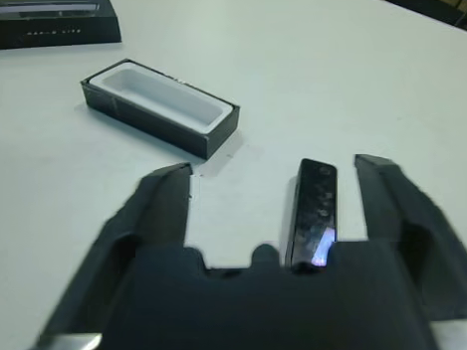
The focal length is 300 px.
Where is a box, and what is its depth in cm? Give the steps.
Pixel: (137, 104)
Endpoints: (91, 75), (229, 136)
Size in the image = sqrt((229 - 91)^2 + (136 - 75)^2) = 151 px
Actual size ≈ 11.1 cm
Distance = focal length * actual size / size in the image = 300 * 11.1 / 151 = 22.1 cm
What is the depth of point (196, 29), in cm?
35.4
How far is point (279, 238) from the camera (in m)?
0.185
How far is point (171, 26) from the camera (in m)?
0.347
